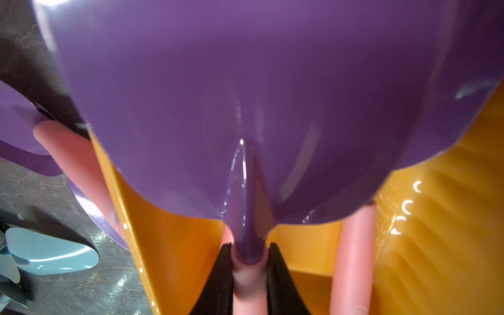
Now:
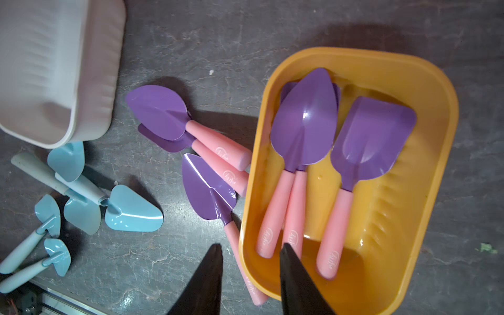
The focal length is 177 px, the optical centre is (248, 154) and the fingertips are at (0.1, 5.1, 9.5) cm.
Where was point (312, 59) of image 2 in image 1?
out of view
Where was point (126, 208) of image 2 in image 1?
[35, 255]
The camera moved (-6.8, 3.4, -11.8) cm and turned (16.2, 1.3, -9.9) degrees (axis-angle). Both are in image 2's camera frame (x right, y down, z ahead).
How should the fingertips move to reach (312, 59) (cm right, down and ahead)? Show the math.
Match in image 1: out of view, so can't triangulate
Estimated depth ~ 17.2 cm
Right of the camera ~ 6.2 cm
Down from the camera ~ -8.6 cm
From the fingertips = (right, down, depth) - fingertips = (6.2, -8.6, 17.2) - (0.1, 5.1, 9.5) = (6.1, -13.7, 7.7) cm
If I closed now, would that point be between the fingertips? no
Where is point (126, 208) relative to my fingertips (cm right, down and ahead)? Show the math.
Match in image 1: (35, 255)
Lens distortion: small
Without the rotation = (35, 255) rotated by (-16.2, -1.3, 9.9) degrees = (-44, 288)
Parallax in x = -44 - 126 = -170 px
Pixels from centre = -44 - 248 = -292 px
Depth = (focal length * move right - pixels from centre * move ahead) / parallax = (177 * (-6.8) - (-292) * (-11.8)) / (-170) = (-1203.6 - 3445.6) / (-170) = -4649.2 / (-170) = 27.3 cm
Right of the camera ~ -18.8 cm
Down from the camera ~ 7.8 cm
From the fingertips = (right, down, depth) - fingertips = (-18.8, 7.8, 27.3) - (0.1, 5.1, 9.5) = (-18.9, 2.7, 17.8) cm
If I closed now, would that point be between the fingertips? no
